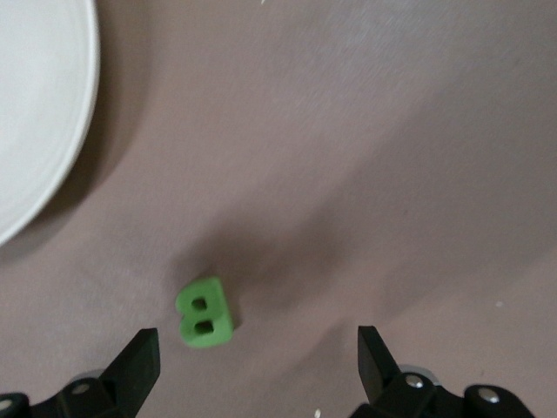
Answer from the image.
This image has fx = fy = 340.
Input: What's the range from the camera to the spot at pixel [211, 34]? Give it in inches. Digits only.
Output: 5.9
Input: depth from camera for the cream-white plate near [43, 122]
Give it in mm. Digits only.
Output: 152
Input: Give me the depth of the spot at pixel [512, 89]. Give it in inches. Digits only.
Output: 6.0
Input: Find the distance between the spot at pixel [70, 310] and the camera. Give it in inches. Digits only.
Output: 6.6
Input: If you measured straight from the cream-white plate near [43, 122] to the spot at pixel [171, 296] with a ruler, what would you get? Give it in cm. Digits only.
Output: 10.0
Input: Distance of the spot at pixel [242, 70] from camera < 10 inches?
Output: yep
